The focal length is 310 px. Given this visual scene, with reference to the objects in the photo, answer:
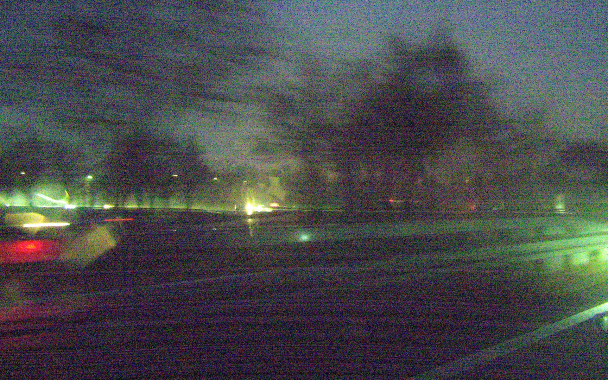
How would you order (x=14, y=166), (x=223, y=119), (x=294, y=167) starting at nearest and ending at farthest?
(x=223, y=119) → (x=294, y=167) → (x=14, y=166)

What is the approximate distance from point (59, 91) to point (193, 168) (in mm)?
30368

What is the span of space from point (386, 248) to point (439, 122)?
4051mm

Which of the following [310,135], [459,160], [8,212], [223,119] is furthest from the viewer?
[8,212]

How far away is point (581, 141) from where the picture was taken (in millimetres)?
23836

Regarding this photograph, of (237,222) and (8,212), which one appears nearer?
(237,222)

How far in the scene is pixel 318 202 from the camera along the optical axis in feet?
56.2

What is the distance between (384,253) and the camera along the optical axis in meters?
8.28

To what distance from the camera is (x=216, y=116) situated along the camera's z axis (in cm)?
970

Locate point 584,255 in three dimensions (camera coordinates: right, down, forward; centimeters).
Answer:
(725, 159, 812)

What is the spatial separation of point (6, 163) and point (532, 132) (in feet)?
198

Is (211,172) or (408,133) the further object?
(211,172)

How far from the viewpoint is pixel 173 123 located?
7.11 meters

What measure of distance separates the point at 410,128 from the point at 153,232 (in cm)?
860

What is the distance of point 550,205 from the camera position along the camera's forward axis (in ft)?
197

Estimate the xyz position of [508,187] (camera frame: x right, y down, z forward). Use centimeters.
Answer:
(1116, -25, 1722)

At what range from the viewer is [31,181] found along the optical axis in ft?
154

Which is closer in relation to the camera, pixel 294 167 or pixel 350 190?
pixel 294 167

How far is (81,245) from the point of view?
10.2 m

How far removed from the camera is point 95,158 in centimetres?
903

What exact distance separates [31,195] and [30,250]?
166 ft

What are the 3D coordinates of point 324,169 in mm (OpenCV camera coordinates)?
(1632, -1953, 27575)

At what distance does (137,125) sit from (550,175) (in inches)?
1122
